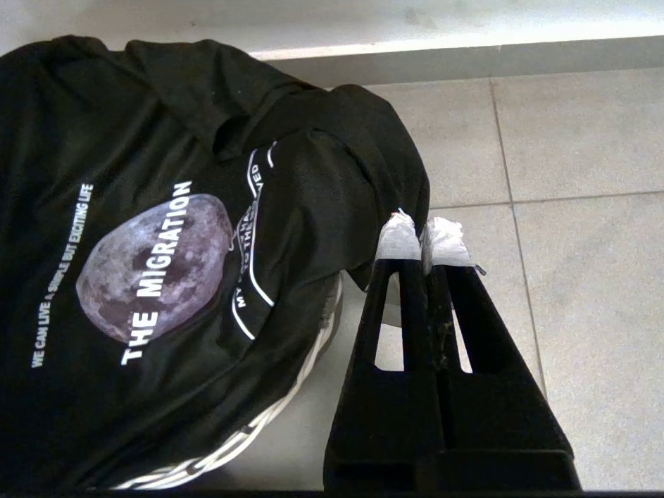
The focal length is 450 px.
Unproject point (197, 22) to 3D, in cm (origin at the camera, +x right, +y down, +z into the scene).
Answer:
(-18.2, -31.1, 64.7)

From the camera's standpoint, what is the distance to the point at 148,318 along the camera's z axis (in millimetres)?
336

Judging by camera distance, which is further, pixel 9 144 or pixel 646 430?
pixel 646 430

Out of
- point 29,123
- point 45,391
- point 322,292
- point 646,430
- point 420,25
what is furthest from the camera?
point 420,25

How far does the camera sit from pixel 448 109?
731 mm

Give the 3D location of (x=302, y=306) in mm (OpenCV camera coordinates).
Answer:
(-16, 34, 274)

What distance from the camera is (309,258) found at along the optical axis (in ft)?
0.843

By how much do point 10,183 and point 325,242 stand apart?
0.918 feet

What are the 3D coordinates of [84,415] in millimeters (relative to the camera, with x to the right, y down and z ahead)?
(-165, 113, 325)

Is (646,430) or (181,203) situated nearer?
(181,203)

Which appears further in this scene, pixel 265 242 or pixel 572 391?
pixel 572 391

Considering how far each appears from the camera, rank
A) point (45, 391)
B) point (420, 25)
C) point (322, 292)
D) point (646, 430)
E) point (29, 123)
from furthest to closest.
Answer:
point (420, 25) > point (646, 430) > point (29, 123) > point (45, 391) > point (322, 292)

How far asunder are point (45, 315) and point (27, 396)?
0.057m

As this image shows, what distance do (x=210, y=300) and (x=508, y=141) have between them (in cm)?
56.6

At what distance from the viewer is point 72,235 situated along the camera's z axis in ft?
1.291

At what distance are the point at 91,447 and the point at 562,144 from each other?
707 mm

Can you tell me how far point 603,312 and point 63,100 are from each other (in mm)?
670

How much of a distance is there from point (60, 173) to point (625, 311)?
68.3 cm

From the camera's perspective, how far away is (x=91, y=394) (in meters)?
0.330

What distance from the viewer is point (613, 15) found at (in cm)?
62.2

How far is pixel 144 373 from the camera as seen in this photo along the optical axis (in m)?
0.322

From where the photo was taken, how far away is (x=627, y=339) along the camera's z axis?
0.586 m

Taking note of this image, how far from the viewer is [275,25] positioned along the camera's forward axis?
0.648 meters
